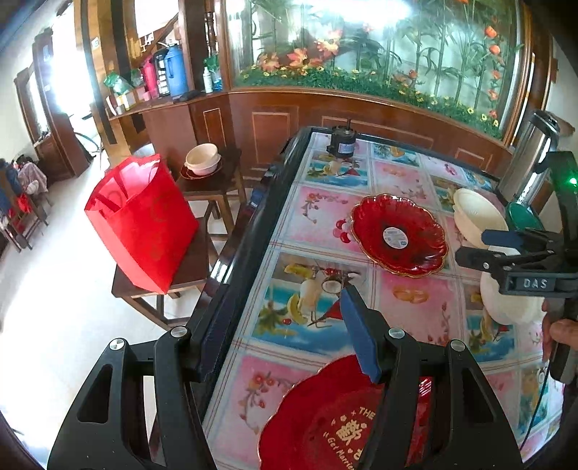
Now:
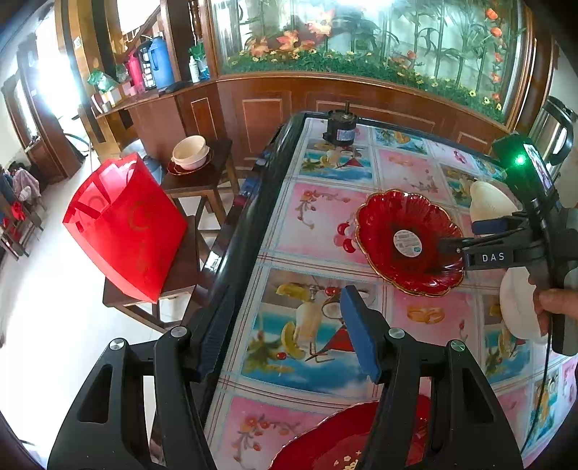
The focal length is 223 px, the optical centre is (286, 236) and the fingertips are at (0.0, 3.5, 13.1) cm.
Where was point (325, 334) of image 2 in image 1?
[324, 305]
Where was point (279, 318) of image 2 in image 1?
[286, 291]
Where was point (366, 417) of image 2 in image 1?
[353, 373]
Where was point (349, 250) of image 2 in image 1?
[345, 241]
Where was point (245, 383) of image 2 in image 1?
[255, 344]
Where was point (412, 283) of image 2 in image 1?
[398, 269]
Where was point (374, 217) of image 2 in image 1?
[367, 215]
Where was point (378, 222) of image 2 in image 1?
[370, 220]
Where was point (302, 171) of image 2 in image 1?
[307, 177]
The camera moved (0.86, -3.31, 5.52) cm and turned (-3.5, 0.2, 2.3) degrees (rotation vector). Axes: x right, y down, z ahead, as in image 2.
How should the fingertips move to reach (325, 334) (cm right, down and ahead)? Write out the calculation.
In image 1: (324, 305)
Lens distortion: too large to triangulate
Depth ≈ 20.4 cm
Right of the camera ≈ 3.9 cm
Down from the camera ≈ 9.7 cm
Offset = (right, down, depth) - fingertips = (3.9, 9.7, 20.4) - (0.0, 3.5, 13.1) = (3.9, 6.2, 7.3) cm
Would the fingertips close on that exact spot? no
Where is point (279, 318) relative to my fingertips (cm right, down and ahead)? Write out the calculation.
In image 1: (286, 291)
Lens distortion: too large to triangulate
Depth ≈ 21.7 cm
Right of the camera ≈ -0.7 cm
Down from the camera ≈ 8.4 cm
Offset = (right, down, depth) - fingertips = (-0.7, 8.4, 21.7) - (0.0, 3.5, 13.1) = (-0.7, 4.9, 8.6) cm
Would the fingertips close on that exact spot? no
